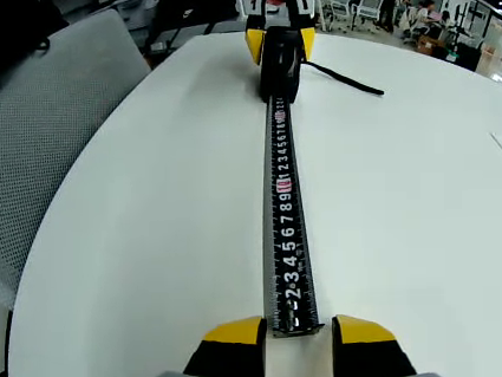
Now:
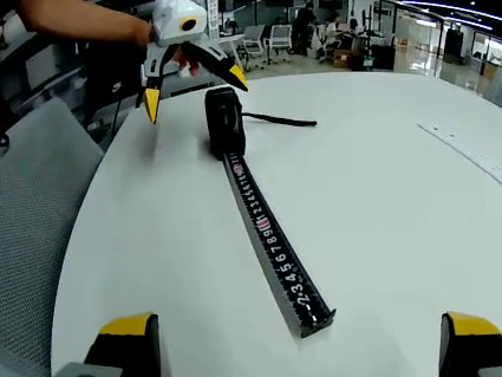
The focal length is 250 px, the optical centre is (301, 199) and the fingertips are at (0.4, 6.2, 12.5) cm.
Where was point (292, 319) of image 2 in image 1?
[270, 313]
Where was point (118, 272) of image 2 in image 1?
[117, 197]
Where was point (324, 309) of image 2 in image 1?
[312, 316]
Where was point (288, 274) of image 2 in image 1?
[288, 256]
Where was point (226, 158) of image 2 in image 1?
[271, 101]
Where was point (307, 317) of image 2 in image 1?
[287, 318]
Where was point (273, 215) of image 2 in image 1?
[298, 178]
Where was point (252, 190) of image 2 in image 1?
[285, 143]
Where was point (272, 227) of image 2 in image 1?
[292, 191]
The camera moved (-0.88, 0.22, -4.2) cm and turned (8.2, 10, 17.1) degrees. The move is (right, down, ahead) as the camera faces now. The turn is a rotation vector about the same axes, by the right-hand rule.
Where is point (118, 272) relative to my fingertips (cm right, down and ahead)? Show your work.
Same point in image 1: (117, 197)
Lens distortion: significant, but it mostly cancels in the depth
With the camera's turn undone = (117, 197) rotated by (-8.2, -10, -17.1) degrees = (48, 308)
Shift in x = 48 - 118 = -70 px
Pixels from centre = 48 - 301 = -253 px
Depth = (focal length × move right - pixels from centre × move ahead) / shift = (250 × (-0.88) - (-253) × (-4.2)) / (-70) = (-220 - 1062.6) / (-70) = -1282.6 / (-70) = 18.3 cm
Right of the camera ≈ -17.4 cm
Down from the camera ≈ 6.9 cm
From the fingertips = (right, down, depth) - fingertips = (-17.4, 6.9, 18.3) - (0.4, 6.2, 12.5) = (-17.8, 0.7, 5.8) cm
Would closing now pinch that exact spot? no
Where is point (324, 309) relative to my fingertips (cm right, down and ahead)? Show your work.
Same point in image 1: (312, 316)
Lens distortion: small
With the camera's turn undone = (312, 316) rotated by (-8.2, -10, -17.1) degrees = (310, 359)
Shift in y = 359 - 309 = 50 px
Pixels from centre = 359 - 199 = 160 px
Depth = (focal length × move down - pixels from centre × move ahead) / shift = (250 × 0.22 - 160 × (-4.2)) / 50 = (55 - (-672)) / 50 = 727 / 50 = 14.5 cm
Right of the camera ≈ 1.4 cm
Down from the camera ≈ 6.8 cm
From the fingertips = (right, down, depth) - fingertips = (1.4, 6.8, 14.5) - (0.4, 6.2, 12.5) = (1.0, 0.6, 2.0) cm
Would closing now pinch that exact spot? no
